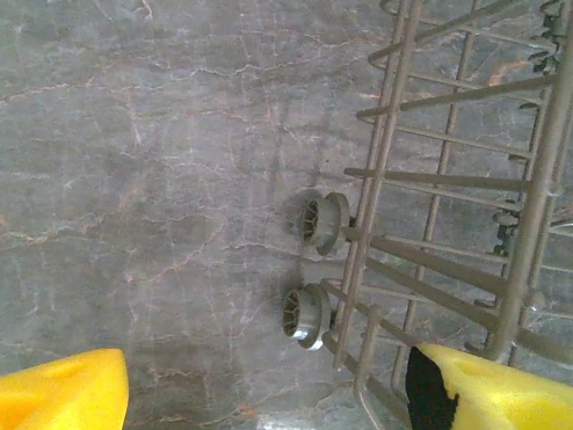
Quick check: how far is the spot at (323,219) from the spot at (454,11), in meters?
0.163 meters
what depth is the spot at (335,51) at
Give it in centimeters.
26.6 centimeters
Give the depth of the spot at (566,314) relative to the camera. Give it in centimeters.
34.1 centimeters
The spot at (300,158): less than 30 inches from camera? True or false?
True
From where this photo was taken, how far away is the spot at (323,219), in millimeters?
244 millimeters
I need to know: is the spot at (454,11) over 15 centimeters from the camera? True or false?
True
